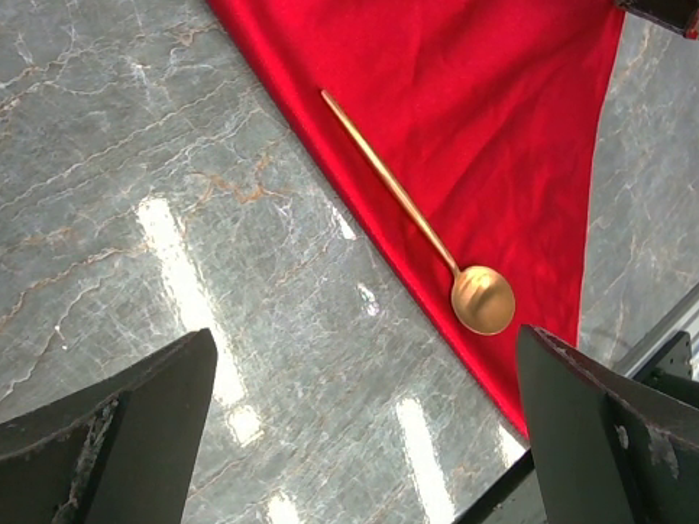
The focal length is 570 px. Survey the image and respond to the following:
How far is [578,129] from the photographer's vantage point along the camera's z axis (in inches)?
18.87

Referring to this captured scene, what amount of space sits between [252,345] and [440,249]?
148 mm

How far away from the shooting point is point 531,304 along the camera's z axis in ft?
1.530

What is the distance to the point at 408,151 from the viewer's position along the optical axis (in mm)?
369

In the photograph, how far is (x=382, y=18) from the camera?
0.345 m

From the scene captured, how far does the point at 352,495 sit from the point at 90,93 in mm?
284

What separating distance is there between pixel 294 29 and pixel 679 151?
1.584ft

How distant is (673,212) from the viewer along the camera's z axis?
0.608m

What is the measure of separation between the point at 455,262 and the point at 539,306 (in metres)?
0.119

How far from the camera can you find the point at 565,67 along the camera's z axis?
458mm

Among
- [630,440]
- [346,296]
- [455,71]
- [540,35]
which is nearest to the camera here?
[630,440]

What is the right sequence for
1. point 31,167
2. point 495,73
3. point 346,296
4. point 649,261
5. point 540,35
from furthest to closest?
1. point 649,261
2. point 540,35
3. point 495,73
4. point 346,296
5. point 31,167

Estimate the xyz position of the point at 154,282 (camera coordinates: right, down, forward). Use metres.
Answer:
(-0.096, 0.010, 0.282)

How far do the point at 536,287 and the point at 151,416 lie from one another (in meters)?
0.410

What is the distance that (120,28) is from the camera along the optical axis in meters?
0.261

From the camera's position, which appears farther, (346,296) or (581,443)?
(346,296)

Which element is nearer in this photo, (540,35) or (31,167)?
(31,167)

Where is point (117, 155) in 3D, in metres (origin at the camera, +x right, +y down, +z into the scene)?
(-0.107, -0.049, 0.266)

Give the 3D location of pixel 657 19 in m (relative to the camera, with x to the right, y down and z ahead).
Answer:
(0.235, -0.185, 0.423)

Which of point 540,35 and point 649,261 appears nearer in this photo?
point 540,35

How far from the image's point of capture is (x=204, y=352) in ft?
0.457

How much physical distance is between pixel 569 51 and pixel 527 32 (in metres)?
0.057

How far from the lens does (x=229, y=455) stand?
0.317m
